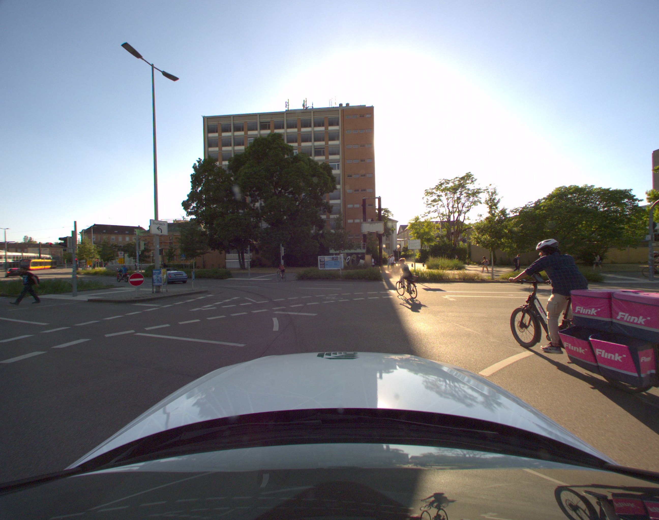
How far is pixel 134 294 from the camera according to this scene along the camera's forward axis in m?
12.8

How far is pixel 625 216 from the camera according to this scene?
19.1m

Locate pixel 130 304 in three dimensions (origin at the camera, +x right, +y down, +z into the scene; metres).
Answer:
(-8.65, 1.93, 10.48)

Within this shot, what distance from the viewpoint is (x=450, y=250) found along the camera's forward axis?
48550 millimetres

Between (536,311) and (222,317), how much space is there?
7.47 metres

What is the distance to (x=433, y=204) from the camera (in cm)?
5039

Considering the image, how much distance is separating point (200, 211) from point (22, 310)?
989 inches

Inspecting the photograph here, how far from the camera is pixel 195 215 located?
120 feet

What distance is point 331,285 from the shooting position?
1744 centimetres

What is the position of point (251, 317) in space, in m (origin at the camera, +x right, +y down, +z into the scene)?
(-2.46, 1.71, 7.32)

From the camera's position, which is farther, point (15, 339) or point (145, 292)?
point (145, 292)

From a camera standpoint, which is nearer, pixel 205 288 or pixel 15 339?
pixel 15 339

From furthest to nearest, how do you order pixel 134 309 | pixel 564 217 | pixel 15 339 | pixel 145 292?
1. pixel 564 217
2. pixel 145 292
3. pixel 134 309
4. pixel 15 339

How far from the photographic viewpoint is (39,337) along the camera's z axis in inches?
217

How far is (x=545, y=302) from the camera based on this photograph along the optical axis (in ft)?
12.8

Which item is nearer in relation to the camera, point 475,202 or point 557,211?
point 557,211

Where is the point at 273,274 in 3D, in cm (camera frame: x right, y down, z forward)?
(-740, 189, 3003)

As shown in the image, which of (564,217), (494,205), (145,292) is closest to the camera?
(145,292)

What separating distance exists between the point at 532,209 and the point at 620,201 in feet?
20.2

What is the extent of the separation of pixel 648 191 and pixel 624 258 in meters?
10.9

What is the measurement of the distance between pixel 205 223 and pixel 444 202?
42.6 m

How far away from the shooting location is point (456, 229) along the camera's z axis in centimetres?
4916

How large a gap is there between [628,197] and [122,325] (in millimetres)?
31712
